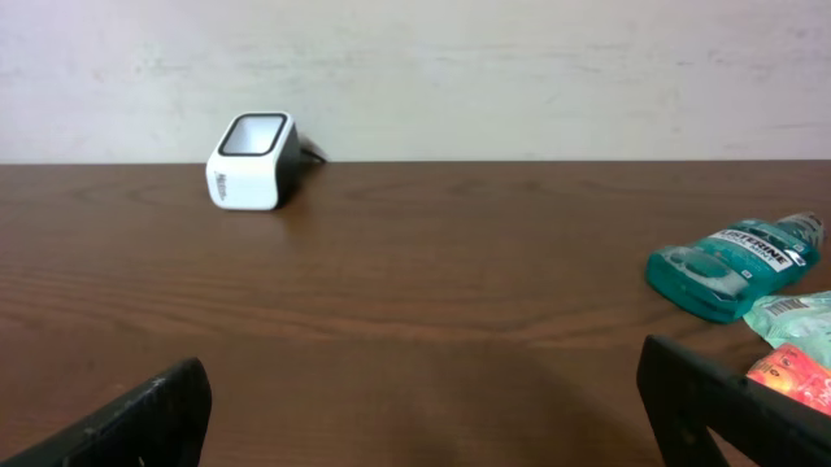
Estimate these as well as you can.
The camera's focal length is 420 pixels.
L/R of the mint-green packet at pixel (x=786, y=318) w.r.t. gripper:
right
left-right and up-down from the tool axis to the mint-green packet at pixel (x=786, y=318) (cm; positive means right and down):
(27.3, 11.4)
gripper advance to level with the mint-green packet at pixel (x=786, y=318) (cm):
18.2
